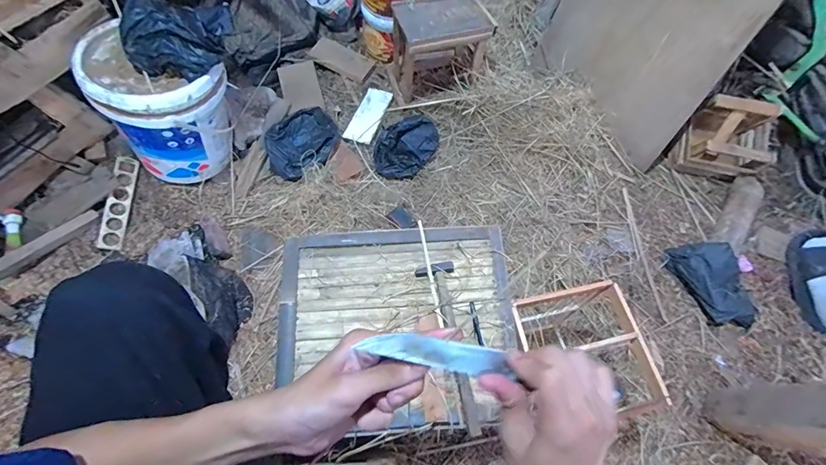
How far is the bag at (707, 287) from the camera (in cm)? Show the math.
Opposite edges: (664, 250), (753, 322)
True span ≈ 30.6 cm
Span in pixels = √((753 − 664)² + (322 − 250)²) = 114 px
Focal length ≈ 390 px
Depth = focal length × true span / span in pixels = 390 × 30.6 / 114 = 104.7 cm
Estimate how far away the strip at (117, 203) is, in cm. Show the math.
Opposite edges: (129, 157), (107, 250)
True span ≈ 26.8 cm
Span in pixels = √((129 − 107)² + (250 − 157)²) = 96 px
Depth = focal length × true span / span in pixels = 390 × 26.8 / 96 = 108.9 cm
